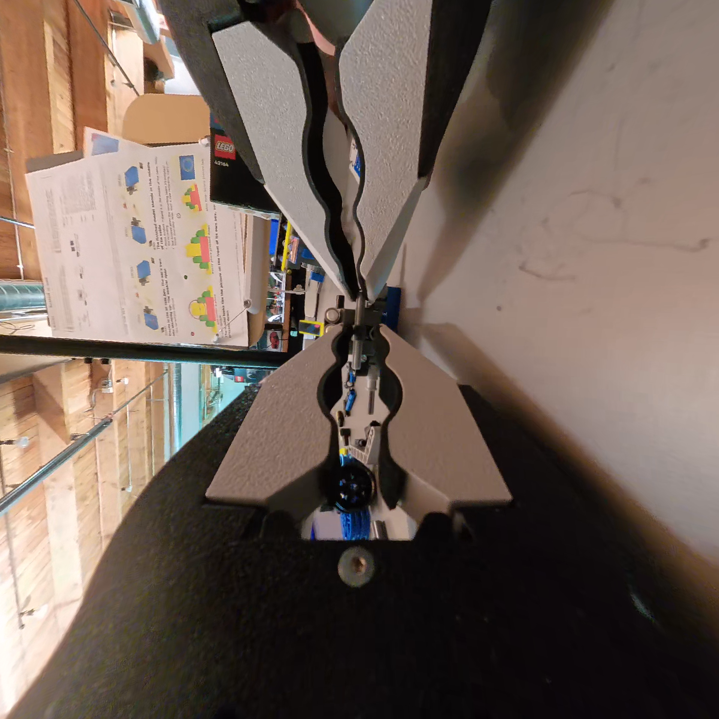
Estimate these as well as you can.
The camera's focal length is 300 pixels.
Along the viewing direction, how far away is pixel <203, 123>? I need it in cm.
=> 41.4
Pixel <220, 339> or pixel <473, 77>: which one is nearer the camera?
=> pixel <473, 77>
Find out if pixel <511, 260> is farther than 7.6 cm from the camera
=> Yes
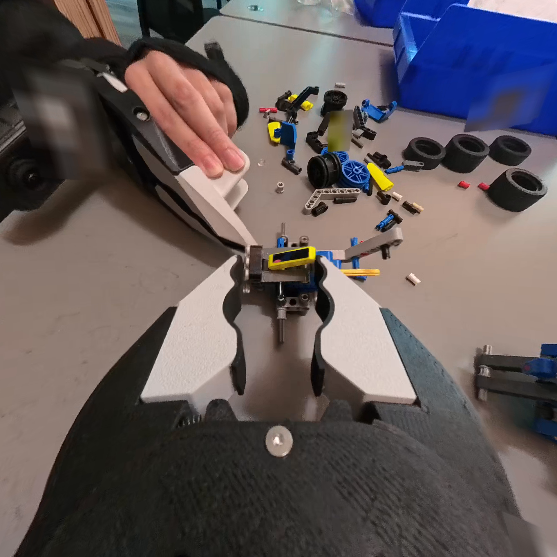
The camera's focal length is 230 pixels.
Along the viewing direction, how far away is pixel <310, 123>? I need it in cm.
=> 30.3
Pixel <247, 128> or pixel <181, 257>: which one is nearer the camera?
=> pixel <181, 257>
Find out if pixel <450, 150> is farther than 64 cm from the camera
=> No
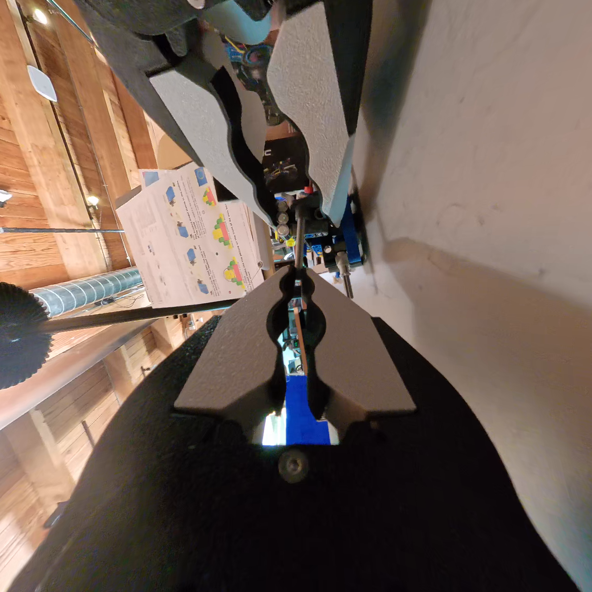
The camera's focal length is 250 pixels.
Along the viewing direction, how far away is pixel <515, 465>? I need it in cm.
=> 6.7
Pixel <221, 276> or pixel <64, 173>: which one is nearer the camera?
=> pixel <221, 276>
Find out if pixel <215, 184> is farther than 61 cm from the camera
=> No
